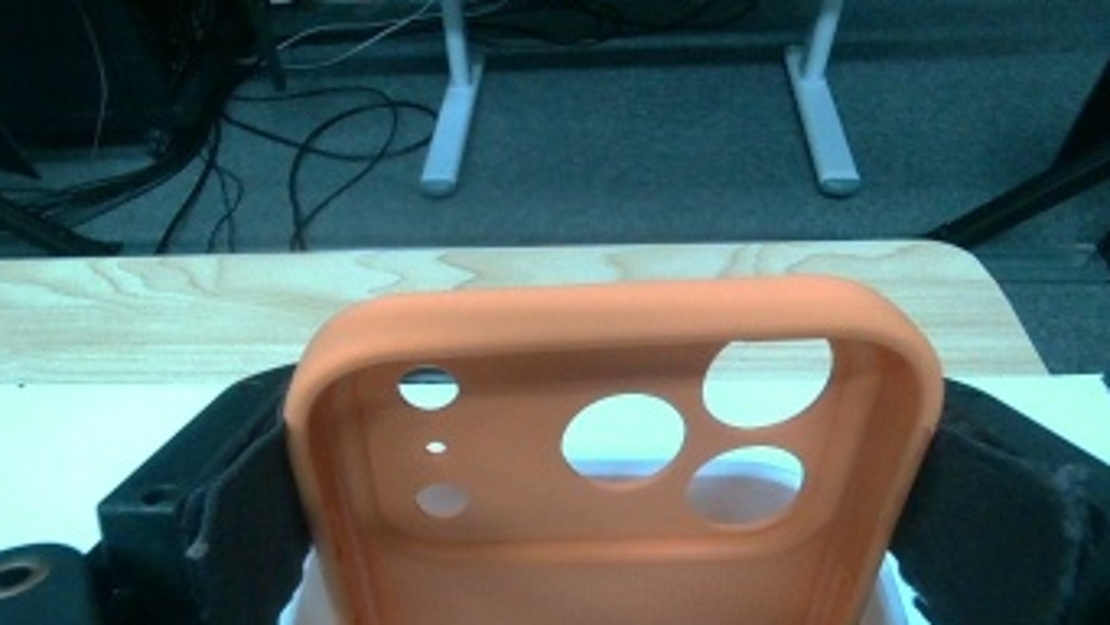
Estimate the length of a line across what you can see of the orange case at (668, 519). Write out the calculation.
Real size ≈ 7.0 cm
Endpoints: (314, 519), (893, 519)
Size in pixels = 893 - 314 = 579 px
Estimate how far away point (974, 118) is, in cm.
139.5
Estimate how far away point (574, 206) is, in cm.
130.9
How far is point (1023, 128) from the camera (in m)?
1.37
